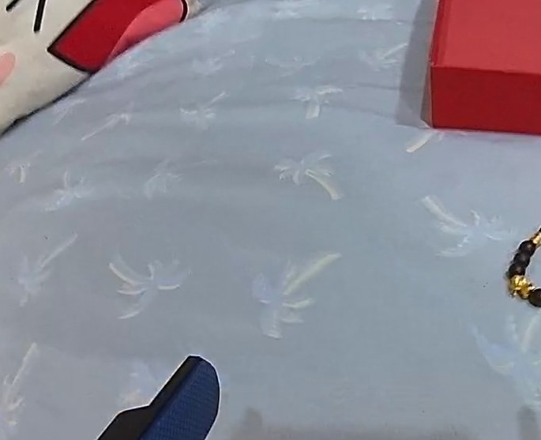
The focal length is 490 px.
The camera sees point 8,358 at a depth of 9.0 inches.
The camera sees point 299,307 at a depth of 8.5 inches.
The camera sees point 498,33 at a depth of 14.4 inches.
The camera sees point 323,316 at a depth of 8.2 inches.
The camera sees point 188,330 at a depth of 8.6 inches.
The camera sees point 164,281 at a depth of 9.7 inches.
